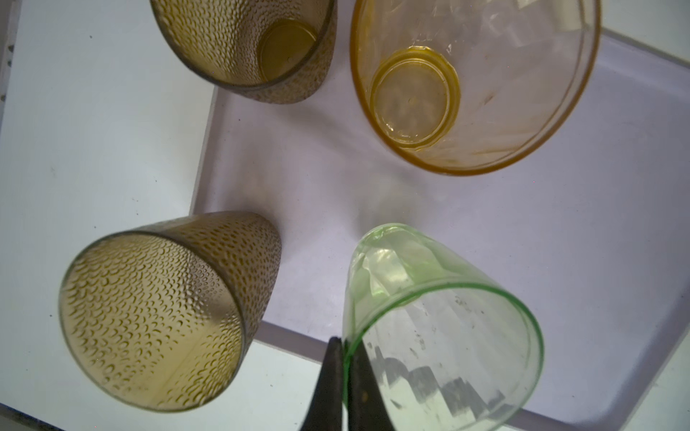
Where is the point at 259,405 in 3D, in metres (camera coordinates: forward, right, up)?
(0.225, -0.078, -0.170)

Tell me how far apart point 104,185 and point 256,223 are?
138mm

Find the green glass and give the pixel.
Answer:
[441, 327]

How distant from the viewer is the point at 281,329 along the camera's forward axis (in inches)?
8.09

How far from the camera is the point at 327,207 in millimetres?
184

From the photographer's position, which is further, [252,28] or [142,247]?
[252,28]

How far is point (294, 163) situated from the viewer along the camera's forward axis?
0.586ft

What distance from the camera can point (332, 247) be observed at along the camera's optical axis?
19.0cm

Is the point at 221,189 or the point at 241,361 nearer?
the point at 241,361

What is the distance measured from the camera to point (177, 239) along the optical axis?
0.307 ft

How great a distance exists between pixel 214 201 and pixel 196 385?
11.4cm

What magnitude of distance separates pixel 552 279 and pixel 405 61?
0.190 m

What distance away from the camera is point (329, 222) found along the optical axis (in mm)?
186

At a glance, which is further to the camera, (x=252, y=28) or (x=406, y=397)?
(x=252, y=28)

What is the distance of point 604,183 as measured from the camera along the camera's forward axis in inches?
6.84

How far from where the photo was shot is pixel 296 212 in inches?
7.29

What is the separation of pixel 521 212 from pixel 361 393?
17.5 cm

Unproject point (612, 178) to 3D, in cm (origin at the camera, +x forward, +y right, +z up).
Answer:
(17.3, 19.2, 2.1)
